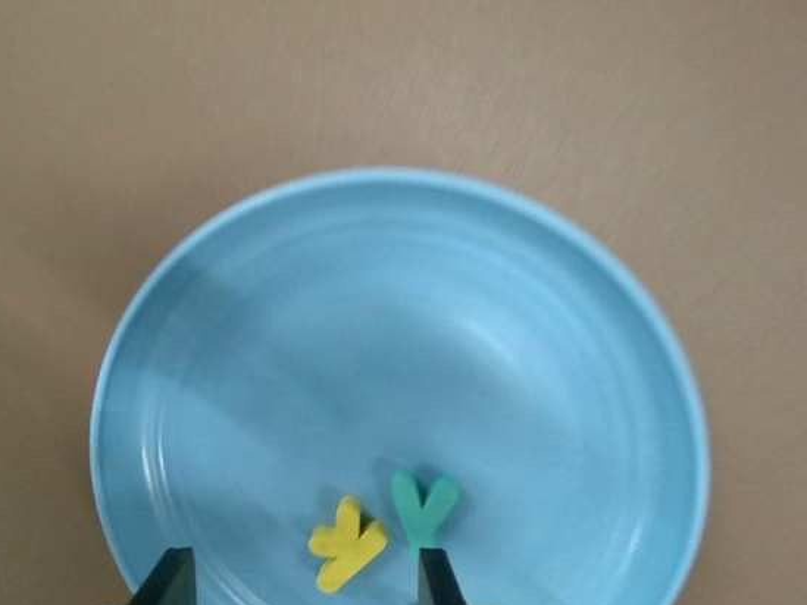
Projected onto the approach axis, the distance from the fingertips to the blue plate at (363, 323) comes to 3cm.
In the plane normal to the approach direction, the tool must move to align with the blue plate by 2cm to the right and 7cm up.
